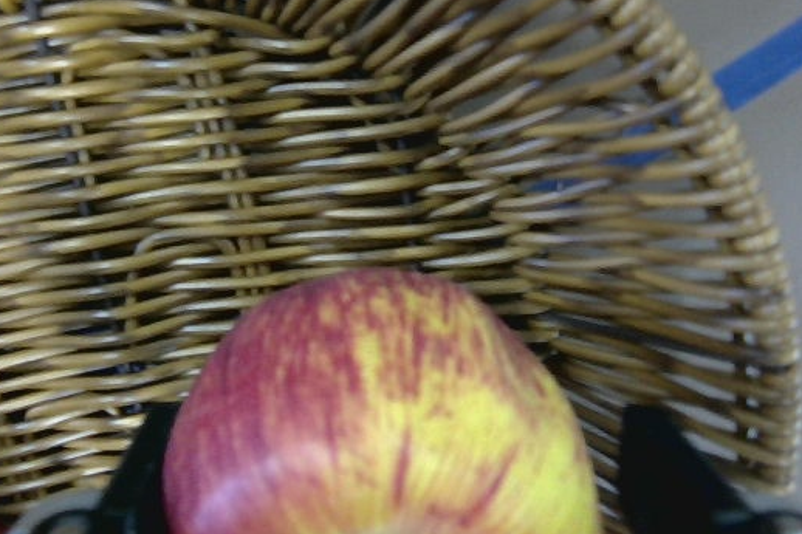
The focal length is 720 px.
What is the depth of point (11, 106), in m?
0.168
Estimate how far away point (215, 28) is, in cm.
17.0
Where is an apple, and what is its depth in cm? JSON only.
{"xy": [378, 423], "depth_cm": 10.4}
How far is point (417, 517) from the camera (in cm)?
10.3
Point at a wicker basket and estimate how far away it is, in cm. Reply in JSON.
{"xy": [293, 51], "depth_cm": 17.2}
